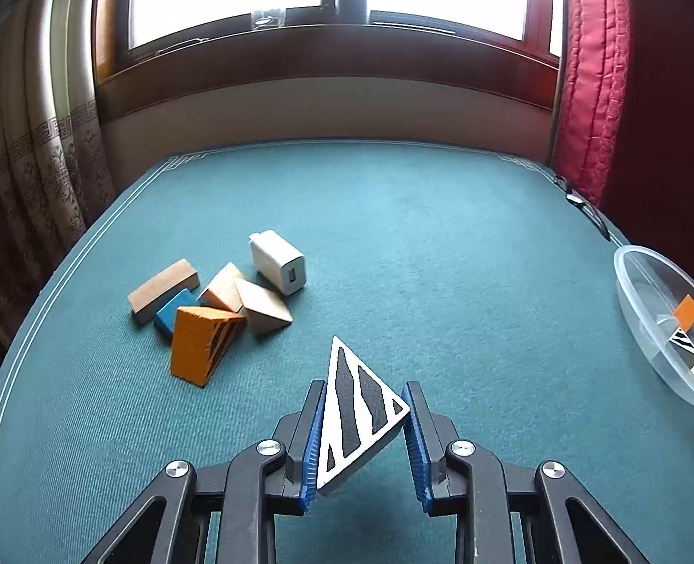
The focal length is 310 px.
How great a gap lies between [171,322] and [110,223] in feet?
0.878

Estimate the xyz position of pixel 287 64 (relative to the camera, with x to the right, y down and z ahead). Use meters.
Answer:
(-0.120, -0.422, 0.478)

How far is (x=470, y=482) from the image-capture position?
5.8 centimetres

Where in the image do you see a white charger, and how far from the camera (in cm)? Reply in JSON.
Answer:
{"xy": [278, 263], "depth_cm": 20.3}

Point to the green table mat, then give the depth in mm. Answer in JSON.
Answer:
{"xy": [463, 251], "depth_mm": 266}

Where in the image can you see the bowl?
(638, 281)

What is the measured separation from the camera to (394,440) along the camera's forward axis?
142 mm

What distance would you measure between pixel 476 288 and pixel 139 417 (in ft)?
0.846

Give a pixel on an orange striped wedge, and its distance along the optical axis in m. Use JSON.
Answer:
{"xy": [198, 345], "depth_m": 0.163}

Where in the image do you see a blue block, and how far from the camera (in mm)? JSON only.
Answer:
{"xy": [172, 307], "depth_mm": 187}

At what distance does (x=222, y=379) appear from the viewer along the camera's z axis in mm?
167

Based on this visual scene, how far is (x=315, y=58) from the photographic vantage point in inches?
18.63

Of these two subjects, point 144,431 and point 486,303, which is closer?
point 144,431

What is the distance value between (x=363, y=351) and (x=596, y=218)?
1.344ft

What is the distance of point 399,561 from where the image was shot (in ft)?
0.307

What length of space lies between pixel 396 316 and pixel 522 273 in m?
0.135

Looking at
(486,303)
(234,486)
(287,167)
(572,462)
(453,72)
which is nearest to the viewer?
(234,486)

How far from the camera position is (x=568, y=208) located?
0.371m

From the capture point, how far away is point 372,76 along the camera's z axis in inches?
19.63

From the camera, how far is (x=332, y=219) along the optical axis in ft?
0.992

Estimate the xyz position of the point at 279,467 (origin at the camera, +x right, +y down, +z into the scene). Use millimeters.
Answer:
(-19, 49, 69)

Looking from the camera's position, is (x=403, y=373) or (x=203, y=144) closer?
(x=403, y=373)
